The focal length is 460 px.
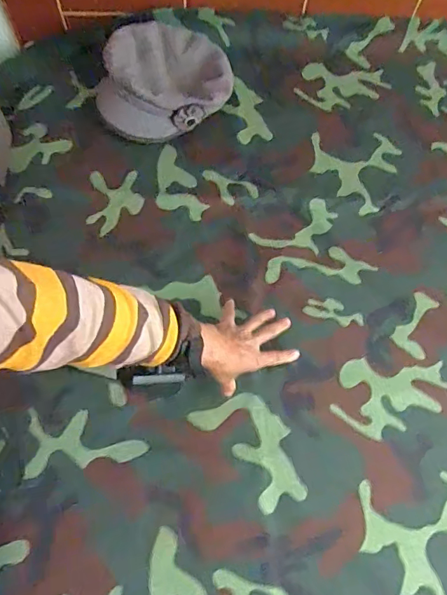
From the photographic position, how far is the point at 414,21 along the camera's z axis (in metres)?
0.857

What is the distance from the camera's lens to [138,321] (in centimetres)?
42.7

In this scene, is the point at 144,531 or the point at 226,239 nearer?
the point at 144,531

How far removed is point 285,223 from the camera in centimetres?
75.8

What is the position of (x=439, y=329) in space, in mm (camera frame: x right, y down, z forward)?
(341, 49, 711)

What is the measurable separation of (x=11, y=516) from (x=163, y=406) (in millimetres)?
217

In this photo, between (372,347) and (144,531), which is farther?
(372,347)

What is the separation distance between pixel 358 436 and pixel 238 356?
231mm

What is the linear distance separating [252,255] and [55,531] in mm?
455

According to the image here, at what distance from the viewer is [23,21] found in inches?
35.98

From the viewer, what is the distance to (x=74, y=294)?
367mm

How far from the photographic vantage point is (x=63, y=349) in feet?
1.262

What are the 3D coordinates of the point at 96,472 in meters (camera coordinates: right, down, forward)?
(-0.161, 0.223, 0.612)

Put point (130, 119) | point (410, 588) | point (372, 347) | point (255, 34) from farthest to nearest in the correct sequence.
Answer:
point (255, 34)
point (130, 119)
point (372, 347)
point (410, 588)

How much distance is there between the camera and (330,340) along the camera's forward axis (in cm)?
69.9

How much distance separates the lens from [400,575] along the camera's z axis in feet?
1.943

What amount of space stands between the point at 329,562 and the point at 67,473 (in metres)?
0.353

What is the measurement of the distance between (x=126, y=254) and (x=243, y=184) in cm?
23.1

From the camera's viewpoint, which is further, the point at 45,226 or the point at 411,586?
the point at 45,226

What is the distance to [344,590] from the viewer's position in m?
0.586

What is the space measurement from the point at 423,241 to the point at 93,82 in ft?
2.037

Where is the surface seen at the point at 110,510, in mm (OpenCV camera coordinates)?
(-140, 265, 598)

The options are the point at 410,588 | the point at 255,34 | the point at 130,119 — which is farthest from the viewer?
the point at 255,34
